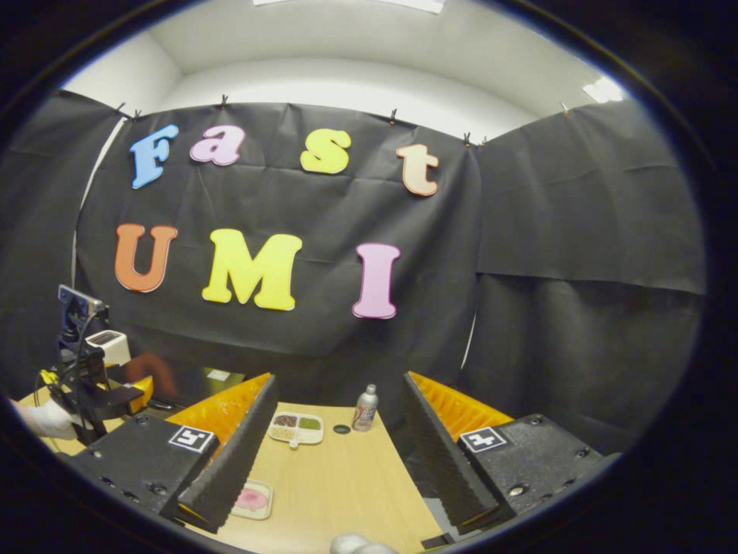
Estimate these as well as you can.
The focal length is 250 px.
Range to the silver can located at column 367, row 408?
A. 0.99 m B. 0.60 m
=> B
depth check: the oven located at column 204, row 379 vs the bottle cap located at column 342, row 428, which is farther
A. the bottle cap B. the oven
=> A
How much distance separates the camera from the point at column 210, row 155?
A. 1.09 m B. 0.72 m
=> B
What depth does the camera see the point at column 294, row 342 at?
A. 0.79 m B. 1.34 m
=> A
Compute the depth of the point at column 277, row 418 in camera coordinates.
A. 0.58 m B. 0.90 m C. 1.38 m D. 0.38 m
=> A
Where along the depth axis is the point at column 193, row 260, counting from the camera?
A. 0.71 m B. 1.12 m
=> A
How far away from the viewer does the point at column 392, row 231 sit?
A. 0.18 m B. 1.90 m C. 0.87 m D. 0.40 m
=> C
Distance of the point at column 433, row 340 from the lens?
A. 0.88 m B. 0.56 m
=> A
